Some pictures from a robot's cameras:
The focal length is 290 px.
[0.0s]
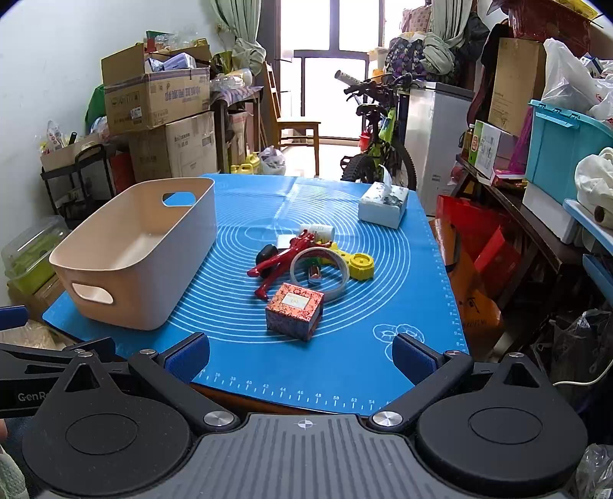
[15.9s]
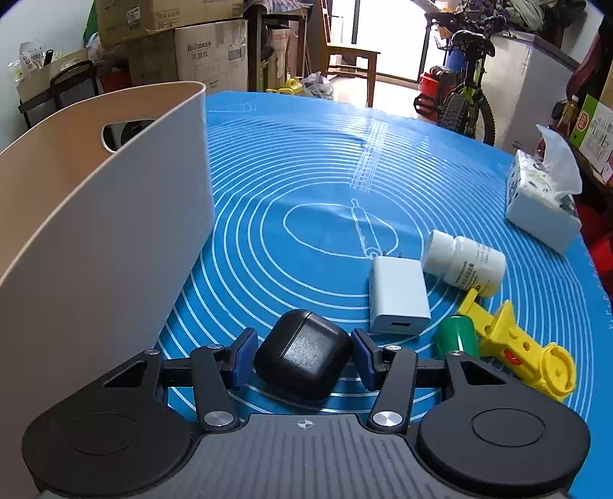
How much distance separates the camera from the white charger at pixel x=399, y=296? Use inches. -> 6.3 in
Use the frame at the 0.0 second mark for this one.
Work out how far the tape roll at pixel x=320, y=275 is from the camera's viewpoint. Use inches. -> 16.6 in
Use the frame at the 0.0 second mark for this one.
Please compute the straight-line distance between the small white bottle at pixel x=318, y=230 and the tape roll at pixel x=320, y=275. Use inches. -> 4.1 in
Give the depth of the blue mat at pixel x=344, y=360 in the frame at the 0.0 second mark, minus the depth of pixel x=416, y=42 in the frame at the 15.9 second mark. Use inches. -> -63.1 in
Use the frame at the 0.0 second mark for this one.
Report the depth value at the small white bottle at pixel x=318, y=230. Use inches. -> 19.4 in
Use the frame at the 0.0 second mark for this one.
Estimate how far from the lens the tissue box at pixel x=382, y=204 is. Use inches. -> 21.8 in
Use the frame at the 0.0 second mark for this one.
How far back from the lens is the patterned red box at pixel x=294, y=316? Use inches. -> 12.9 in
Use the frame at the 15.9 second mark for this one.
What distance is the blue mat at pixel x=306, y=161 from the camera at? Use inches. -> 11.6 in
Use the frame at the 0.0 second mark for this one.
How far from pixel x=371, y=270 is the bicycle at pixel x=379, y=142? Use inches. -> 34.4 in
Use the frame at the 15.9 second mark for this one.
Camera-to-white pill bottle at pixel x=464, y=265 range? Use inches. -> 6.7 in
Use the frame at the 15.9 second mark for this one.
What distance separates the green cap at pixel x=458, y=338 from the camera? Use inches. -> 5.6 in
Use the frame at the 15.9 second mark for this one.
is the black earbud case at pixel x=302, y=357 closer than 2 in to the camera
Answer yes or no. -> no
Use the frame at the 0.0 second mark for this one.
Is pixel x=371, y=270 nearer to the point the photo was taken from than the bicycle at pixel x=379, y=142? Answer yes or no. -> yes
